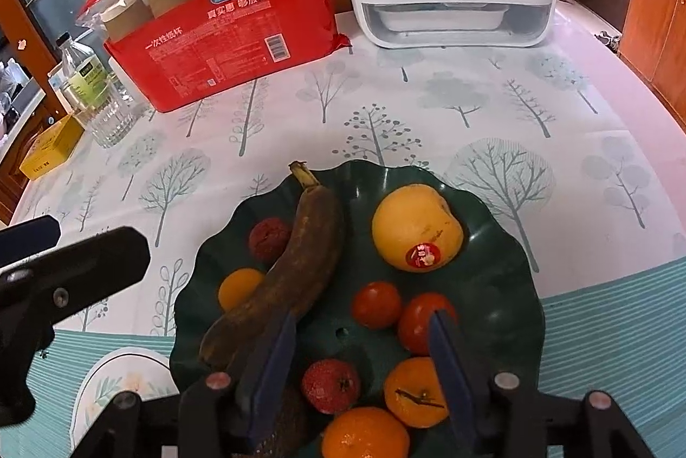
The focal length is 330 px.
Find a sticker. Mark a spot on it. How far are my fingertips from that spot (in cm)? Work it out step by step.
Where the fingertips would meet: pixel (363, 321), depth: about 12.9 cm
Sticker: pixel (423, 255), depth: about 18.5 cm
Ahead = object depth - fingertip depth = 18.5 - 12.9 = 5.6 cm
Right of the fingertips: about 3.4 cm
Down from the fingertips: about -2.2 cm
Total distance = sqrt(ahead^2 + right^2 + down^2) = sqrt(5.6^2 + 3.4^2 + (-2.2)^2) = 6.9 cm
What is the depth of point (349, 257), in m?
0.227
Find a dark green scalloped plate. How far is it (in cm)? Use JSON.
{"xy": [500, 318], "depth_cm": 17.9}
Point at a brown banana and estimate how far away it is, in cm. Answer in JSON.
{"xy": [295, 268], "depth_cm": 19.4}
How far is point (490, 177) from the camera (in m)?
0.252
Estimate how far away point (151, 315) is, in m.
0.239
